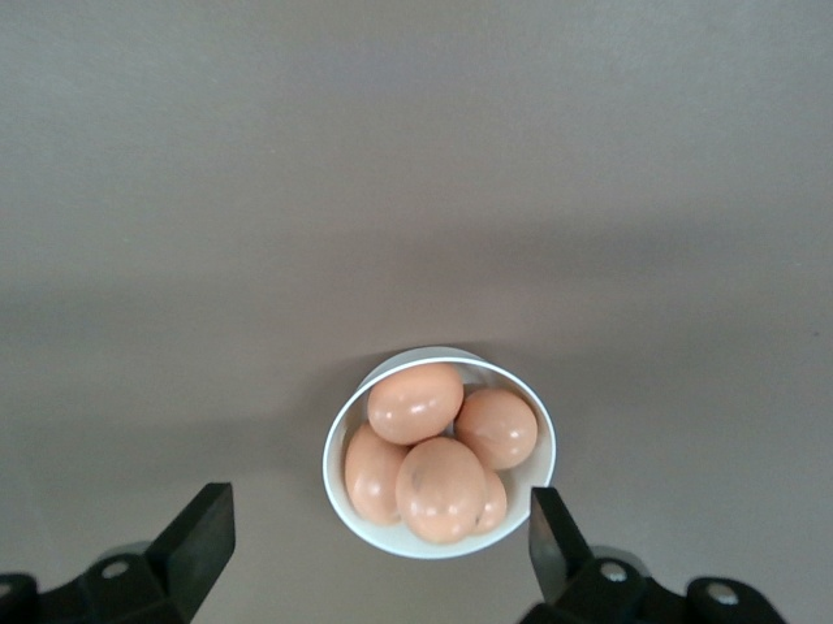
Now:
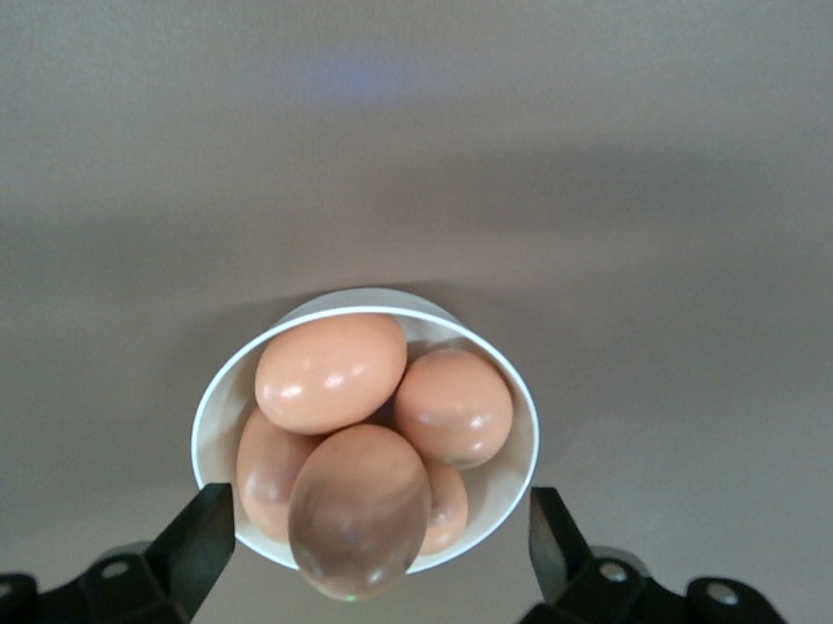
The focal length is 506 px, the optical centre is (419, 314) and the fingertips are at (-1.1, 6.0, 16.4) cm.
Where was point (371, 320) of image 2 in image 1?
[440, 367]
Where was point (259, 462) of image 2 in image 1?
[365, 467]
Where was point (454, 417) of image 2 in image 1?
[498, 431]
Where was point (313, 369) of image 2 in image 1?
[404, 401]
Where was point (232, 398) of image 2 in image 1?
[343, 424]
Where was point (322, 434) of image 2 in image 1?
[411, 444]
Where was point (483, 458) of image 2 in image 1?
[518, 460]
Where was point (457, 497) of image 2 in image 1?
[499, 492]
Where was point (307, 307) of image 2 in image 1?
[396, 360]
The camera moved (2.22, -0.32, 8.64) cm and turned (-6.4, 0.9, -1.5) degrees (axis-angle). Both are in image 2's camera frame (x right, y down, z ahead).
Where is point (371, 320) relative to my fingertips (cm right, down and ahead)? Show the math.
In image 1: (440, 367)
Lens distortion: small
Corrected for the turn = (440, 367) rotated by (6.4, -0.9, 1.5) degrees = (431, 311)
Disparity in x = 431 - 371 = 60 px
Pixels from centre = 431 - 419 = 12 px
Depth = (focal length · move right - pixels from centre · move ahead) / disparity = (506 · 2.22 - 12 · 8.64) / 60 = (1123.32 - 103.68) / 60 = 1019.64 / 60 = 17.0 cm
Right of the camera = (x - centre x) · depth / focal length = (371 - 419) · 17.0 / 506 = -1.6 cm
Down from the camera = (y - centre y) · depth / focal length = (320 - 314) · 17.0 / 506 = 0.2 cm
Offset = (right, down, depth) - fingertips = (-1.6, 0.2, 17.0) - (-1.1, 6.0, 16.4) = (-0.5, -5.8, 0.6) cm
Would closing now pinch that exact spot? no
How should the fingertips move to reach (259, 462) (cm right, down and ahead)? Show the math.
In image 1: (365, 467)
Lens distortion: small
Corrected for the turn = (365, 467) rotated by (6.4, -0.9, 1.5) degrees = (355, 406)
Disparity in x = 355 - 259 = 96 px
Pixels from centre = 355 - 419 = -64 px
Depth = (focal length · move right - pixels from centre · move ahead) / disparity = (506 · 2.22 - (-64) · 8.64) / 96 = (1123.32 - (-552.96)) / 96 = 1676.28 / 96 = 17.5 cm
Right of the camera = (x - centre x) · depth / focal length = (259 - 419) · 17.5 / 506 = -5.5 cm
Down from the camera = (y - centre y) · depth / focal length = (462 - 314) · 17.5 / 506 = 5.1 cm
Offset = (right, down, depth) - fingertips = (-5.5, 5.1, 17.5) - (-1.1, 6.0, 16.4) = (-4.4, -0.9, 1.1) cm
Would closing now pinch that exact spot? maybe
